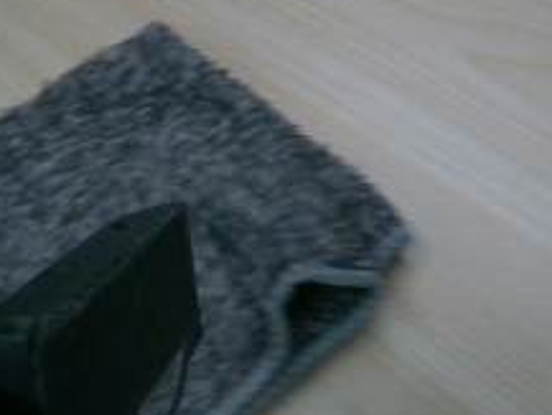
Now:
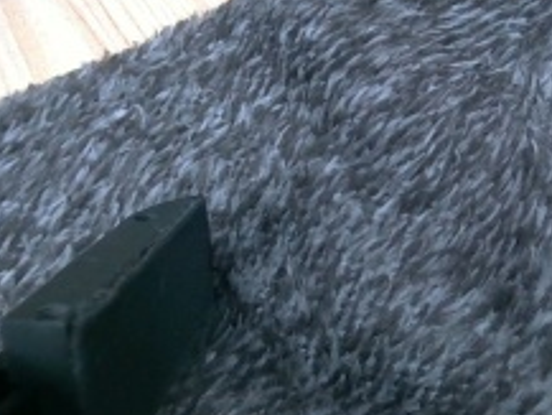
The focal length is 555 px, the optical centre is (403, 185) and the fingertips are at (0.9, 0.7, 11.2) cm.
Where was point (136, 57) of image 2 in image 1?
out of view
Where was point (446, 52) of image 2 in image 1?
[102, 136]
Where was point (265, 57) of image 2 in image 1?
out of view
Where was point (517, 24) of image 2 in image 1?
[147, 111]
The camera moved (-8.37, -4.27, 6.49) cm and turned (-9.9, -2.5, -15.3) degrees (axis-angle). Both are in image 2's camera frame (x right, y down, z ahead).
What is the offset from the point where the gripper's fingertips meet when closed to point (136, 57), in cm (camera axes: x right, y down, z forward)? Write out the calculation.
In image 1: out of view, so can't triangulate
Estimated depth ~ 10.9 cm
Right of the camera = (x - centre x) * depth / focal length = (136 - 403) * 10.9 / 555 = -5.2 cm
Down from the camera = (y - centre y) * depth / focal length = (57 - 185) * 10.9 / 555 = -2.5 cm
Offset = (right, down, depth) - fingertips = (-5.2, -2.5, 10.9) - (0.9, 0.7, 11.2) = (-6.1, -3.2, -0.3) cm
Between the fingers? no
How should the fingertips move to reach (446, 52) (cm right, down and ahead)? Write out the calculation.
In image 1: (102, 136)
Lens distortion: small
Without the rotation = (102, 136) rotated by (9.9, 2.5, 15.3) degrees = (157, -37)
Disparity in x = 157 - 446 = -289 px
Pixels from centre = 157 - 403 = -246 px
Depth = (focal length * move right - pixels from centre * move ahead) / disparity = (555 * (-8.37) - (-246) * 6.49) / (-289) = (-4645.35 - (-1596.54)) / (-289) = -3048.81 / (-289) = 10.5 cm
Right of the camera = (x - centre x) * depth / focal length = (446 - 403) * 10.5 / 555 = 0.8 cm
Down from the camera = (y - centre y) * depth / focal length = (52 - 185) * 10.5 / 555 = -2.5 cm
Offset = (right, down, depth) - fingertips = (0.8, -2.5, 10.5) - (0.9, 0.7, 11.2) = (-0.1, -3.2, -0.7) cm
Between the fingers? no
